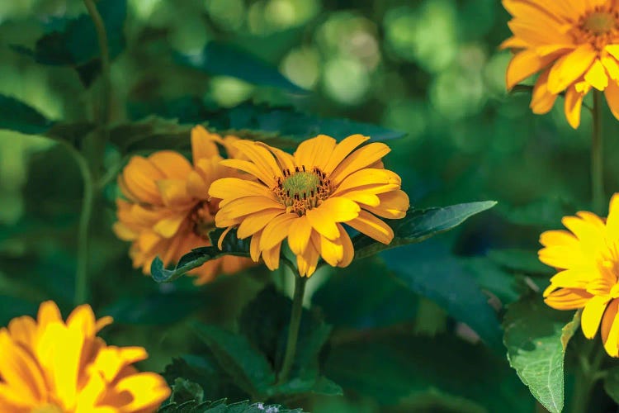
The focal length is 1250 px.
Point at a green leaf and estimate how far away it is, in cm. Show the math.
Location: (257, 121)
Endpoints: (130, 111), (405, 134)
Size in the image = sqrt((405 - 130)**2 + (134 - 111)**2) = 276 px
Actual size ~ 11.2 cm
Depth = focal length * actual size / size in the image = 1250 * 11.2 / 276 = 50.7 cm
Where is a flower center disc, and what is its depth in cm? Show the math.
Location: (302, 189)
Endpoints: (276, 196), (330, 182)
Size in the image = sqrt((330 - 276)**2 + (196 - 182)**2) = 56 px
Actual size ~ 2.0 cm
Depth = focal length * actual size / size in the image = 1250 * 2.0 / 56 = 44.6 cm
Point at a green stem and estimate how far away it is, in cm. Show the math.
Location: (82, 227)
Endpoints: (82, 156), (82, 303)
Size in the image = 303 - 156 = 147 px
Actual size ~ 6.2 cm
Depth = focal length * actual size / size in the image = 1250 * 6.2 / 147 = 52.7 cm
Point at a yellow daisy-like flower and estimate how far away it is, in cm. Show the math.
Location: (309, 199)
Endpoints: (220, 206), (404, 192)
Size in the image = sqrt((404 - 220)**2 + (206 - 192)**2) = 185 px
Actual size ~ 6.3 cm
Depth = focal length * actual size / size in the image = 1250 * 6.3 / 185 = 42.6 cm
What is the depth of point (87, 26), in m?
0.520
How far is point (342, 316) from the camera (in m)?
0.580
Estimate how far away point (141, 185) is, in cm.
47.7
